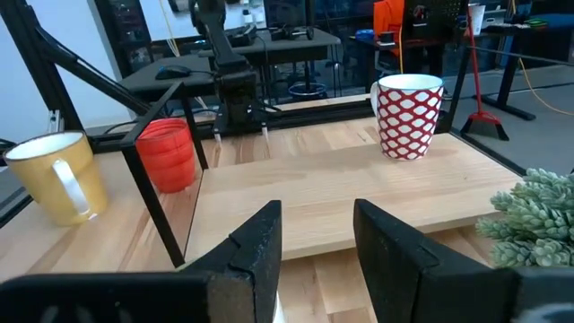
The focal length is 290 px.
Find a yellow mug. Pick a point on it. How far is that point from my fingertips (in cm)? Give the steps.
Where the fingertips would meet: pixel (320, 212), depth ≈ 10.9 cm
Yellow mug: pixel (50, 161), depth ≈ 37.0 cm
Ahead = object depth - fingertip depth = 37.0 - 10.9 = 26.1 cm
Right of the fingertips ≈ -32.0 cm
Down from the fingertips ≈ -2.0 cm
Straight-line distance = √(ahead² + right² + down²) = √(26.1² + (-32.0)² + (-2.0)²) = 41.3 cm
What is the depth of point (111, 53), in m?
3.026
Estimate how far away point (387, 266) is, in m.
0.076
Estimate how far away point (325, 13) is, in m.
3.174
